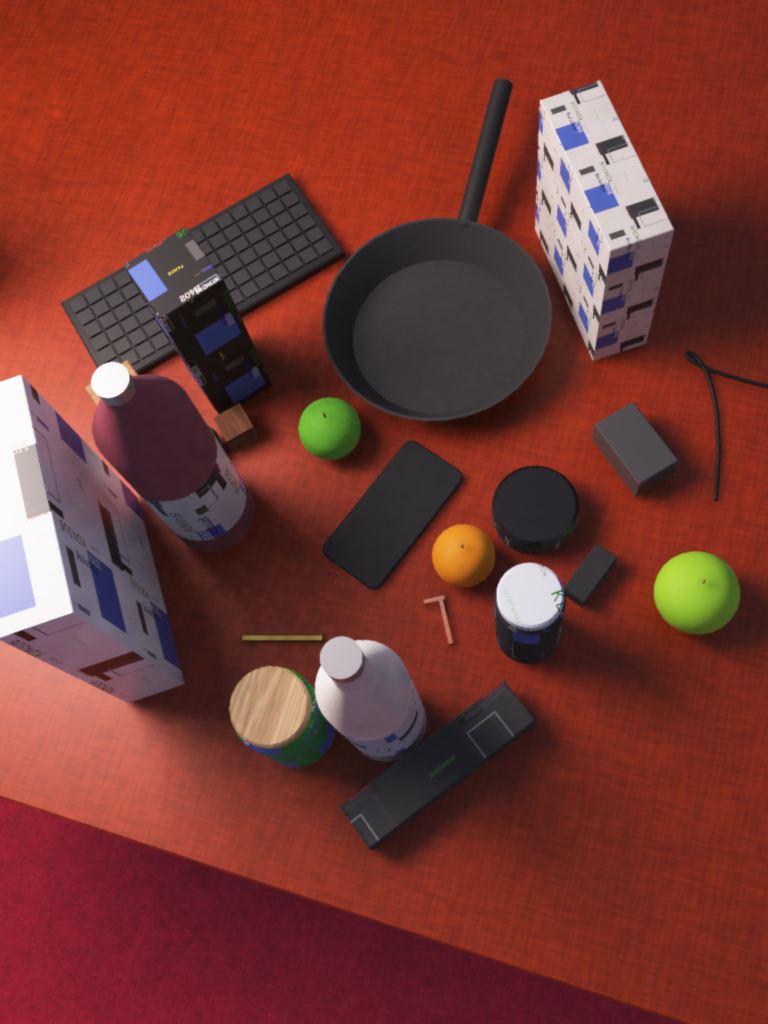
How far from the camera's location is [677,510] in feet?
3.518

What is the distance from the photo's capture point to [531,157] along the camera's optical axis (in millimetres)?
1229

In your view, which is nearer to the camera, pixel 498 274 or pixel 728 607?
pixel 728 607

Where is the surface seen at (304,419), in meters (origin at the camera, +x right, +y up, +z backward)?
(-0.081, 0.094, -1.093)

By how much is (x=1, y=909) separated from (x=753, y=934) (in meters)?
1.422

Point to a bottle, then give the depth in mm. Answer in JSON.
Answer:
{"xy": [370, 698], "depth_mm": 815}

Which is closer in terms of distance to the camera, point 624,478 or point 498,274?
point 624,478

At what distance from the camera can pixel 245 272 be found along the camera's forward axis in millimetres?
1200

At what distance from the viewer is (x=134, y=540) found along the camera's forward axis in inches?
41.82

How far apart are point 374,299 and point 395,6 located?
0.412 meters

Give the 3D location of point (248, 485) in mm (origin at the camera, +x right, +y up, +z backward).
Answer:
(-143, 28, -1132)

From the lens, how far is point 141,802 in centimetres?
103.5

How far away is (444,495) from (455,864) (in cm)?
35.7

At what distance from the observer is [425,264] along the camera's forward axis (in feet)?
3.913

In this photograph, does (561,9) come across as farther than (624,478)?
Yes

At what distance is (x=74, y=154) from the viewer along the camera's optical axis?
130.2cm

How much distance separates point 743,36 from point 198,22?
66.1 centimetres

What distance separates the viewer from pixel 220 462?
3.241 feet
